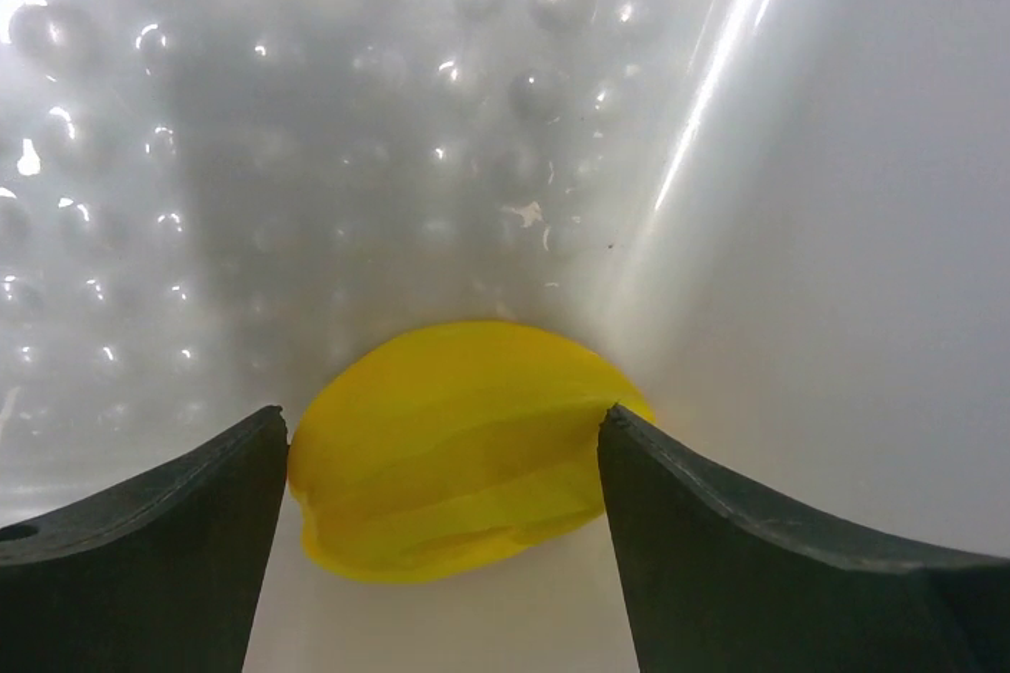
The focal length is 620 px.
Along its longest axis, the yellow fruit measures 0.086 meters.
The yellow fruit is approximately 0.061 meters in width.
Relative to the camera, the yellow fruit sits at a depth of 0.140 meters.
